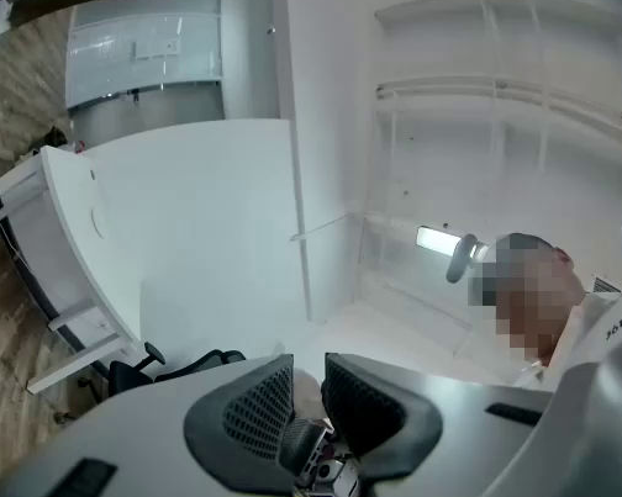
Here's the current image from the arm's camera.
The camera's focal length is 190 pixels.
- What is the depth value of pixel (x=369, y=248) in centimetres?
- 260 centimeters.
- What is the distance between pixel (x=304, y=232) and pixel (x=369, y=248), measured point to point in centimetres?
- 118 centimeters.
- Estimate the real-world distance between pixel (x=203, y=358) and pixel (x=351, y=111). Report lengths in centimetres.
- 276 centimeters.
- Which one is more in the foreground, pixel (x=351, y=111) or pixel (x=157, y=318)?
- Pixel (x=157, y=318).
